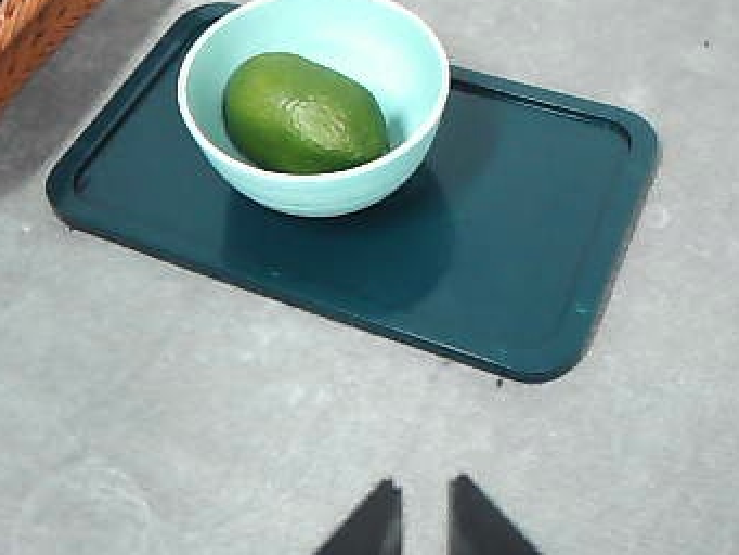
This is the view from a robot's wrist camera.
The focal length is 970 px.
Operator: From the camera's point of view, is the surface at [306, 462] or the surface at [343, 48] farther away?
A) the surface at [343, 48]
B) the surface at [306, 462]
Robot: A)
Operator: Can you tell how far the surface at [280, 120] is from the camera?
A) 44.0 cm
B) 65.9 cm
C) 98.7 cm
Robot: A)
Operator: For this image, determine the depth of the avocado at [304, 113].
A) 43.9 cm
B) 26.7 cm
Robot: A)
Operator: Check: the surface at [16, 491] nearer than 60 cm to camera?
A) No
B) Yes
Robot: B)
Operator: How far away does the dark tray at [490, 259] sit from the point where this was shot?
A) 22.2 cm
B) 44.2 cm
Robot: B)
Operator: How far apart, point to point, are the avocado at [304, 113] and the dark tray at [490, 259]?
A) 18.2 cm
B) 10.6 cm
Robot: B)
